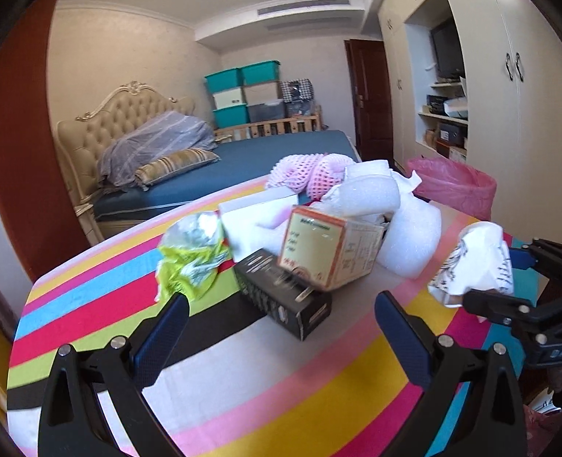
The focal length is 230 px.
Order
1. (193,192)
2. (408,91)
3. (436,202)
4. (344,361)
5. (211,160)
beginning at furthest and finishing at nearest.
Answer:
(408,91), (211,160), (193,192), (436,202), (344,361)

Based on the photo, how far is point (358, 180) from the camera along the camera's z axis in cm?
19.3

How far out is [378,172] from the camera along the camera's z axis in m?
0.23

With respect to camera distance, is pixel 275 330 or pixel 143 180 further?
pixel 143 180

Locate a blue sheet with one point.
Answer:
(254, 155)

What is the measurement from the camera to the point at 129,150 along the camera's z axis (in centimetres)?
136.0

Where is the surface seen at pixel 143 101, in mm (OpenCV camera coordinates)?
(-1501, -1389, 1825)

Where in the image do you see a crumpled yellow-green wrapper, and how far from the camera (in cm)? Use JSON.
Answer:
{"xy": [188, 258], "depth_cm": 22.4}

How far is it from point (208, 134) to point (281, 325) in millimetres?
2368

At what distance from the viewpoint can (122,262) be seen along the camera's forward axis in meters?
0.32

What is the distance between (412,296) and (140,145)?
191.2 centimetres

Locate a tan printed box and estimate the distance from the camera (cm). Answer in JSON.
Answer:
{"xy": [331, 247], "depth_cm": 15.8}

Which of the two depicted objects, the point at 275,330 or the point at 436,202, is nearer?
the point at 275,330

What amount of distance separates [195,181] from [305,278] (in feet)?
3.76

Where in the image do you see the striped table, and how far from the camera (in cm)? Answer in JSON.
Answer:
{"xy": [283, 375], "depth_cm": 14.6}

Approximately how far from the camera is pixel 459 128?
104.7 cm

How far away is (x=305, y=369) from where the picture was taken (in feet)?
0.48

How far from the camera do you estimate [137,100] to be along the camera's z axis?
1.75 m

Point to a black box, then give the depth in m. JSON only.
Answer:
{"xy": [283, 302], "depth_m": 0.167}

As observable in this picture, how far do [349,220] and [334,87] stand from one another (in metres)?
4.23

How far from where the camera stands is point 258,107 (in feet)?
10.22

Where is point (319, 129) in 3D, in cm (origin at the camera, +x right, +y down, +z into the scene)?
(56.3, -147.5, 309.9)
